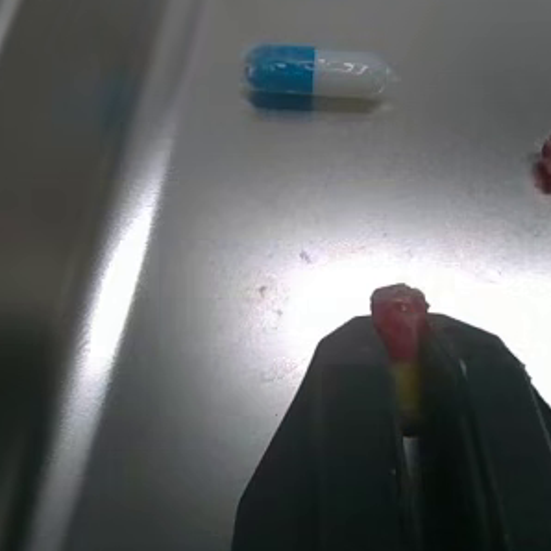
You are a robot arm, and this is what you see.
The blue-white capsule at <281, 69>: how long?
2.2 cm
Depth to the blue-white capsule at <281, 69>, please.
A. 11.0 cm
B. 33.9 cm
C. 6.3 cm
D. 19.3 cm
A.
